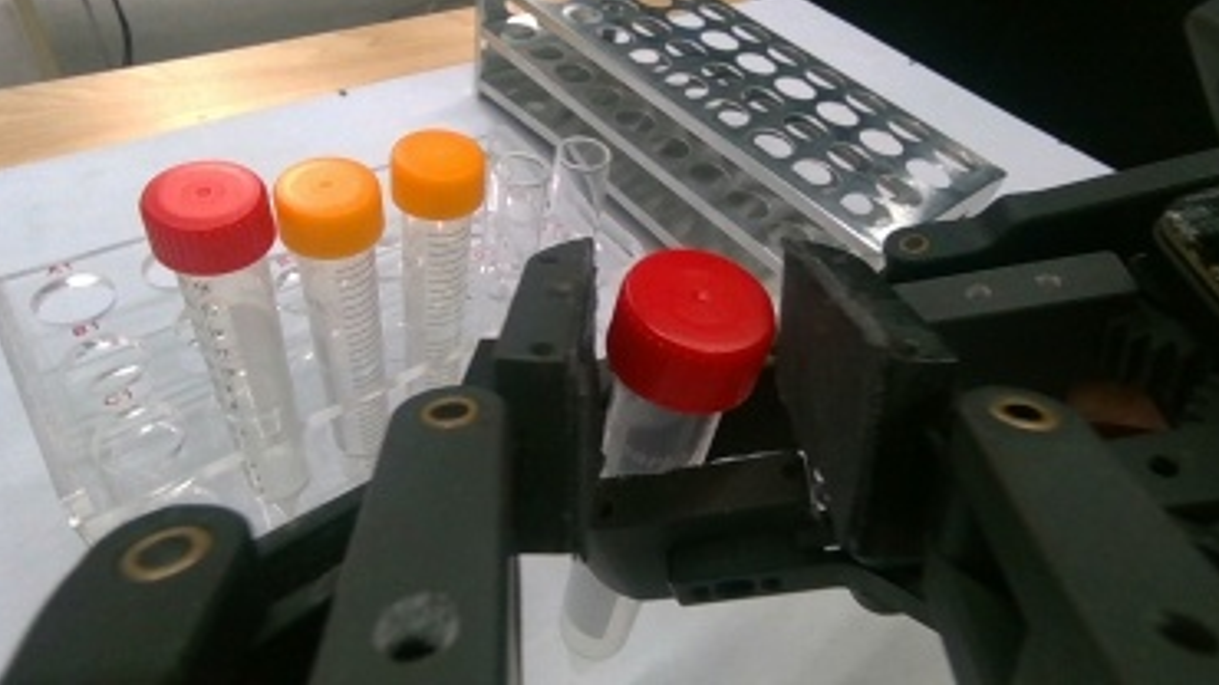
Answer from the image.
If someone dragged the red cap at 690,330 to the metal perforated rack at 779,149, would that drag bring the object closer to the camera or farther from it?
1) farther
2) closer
1
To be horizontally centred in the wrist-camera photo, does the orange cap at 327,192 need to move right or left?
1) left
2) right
2
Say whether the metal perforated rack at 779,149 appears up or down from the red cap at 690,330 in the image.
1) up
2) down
1
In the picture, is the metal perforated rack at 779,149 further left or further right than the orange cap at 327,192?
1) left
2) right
2
